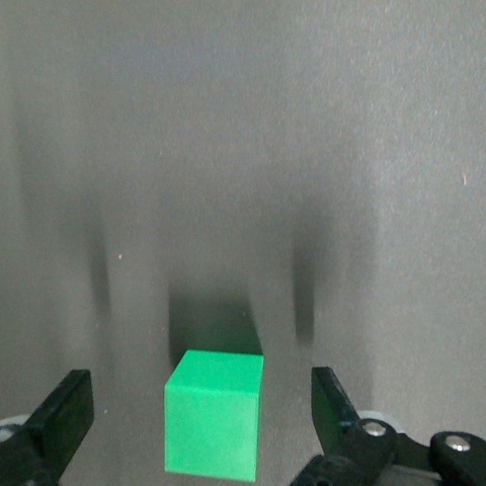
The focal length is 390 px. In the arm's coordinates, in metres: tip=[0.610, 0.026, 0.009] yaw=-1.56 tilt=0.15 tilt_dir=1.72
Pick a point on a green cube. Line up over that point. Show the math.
Green cube: pixel (212, 390)
Spot straight below the gripper: (203, 395)
Error right in the picture ≈ 0.008 m
Error up in the picture ≈ 0.013 m
Picture right, in the arm's axes = (cos(yaw), sin(yaw)) = (cos(-1.56), sin(-1.56)) = (0.011, -1.000)
Picture up, in the arm's axes = (-sin(yaw), cos(yaw)) = (1.000, 0.011)
Move = error right × picture right + error up × picture up = 0.008 × (0.011, -1.000) + 0.013 × (1.000, 0.011) = (0.013, -0.008) m
Target = tip + move = (0.610, 0.026) + (0.013, -0.008) = (0.623, 0.018) m
Length of the move = √(0.013² + (-0.008)²) = 0.015 m
Lined up already (within 0.02 m)? 0.015 < 0.02, so yes
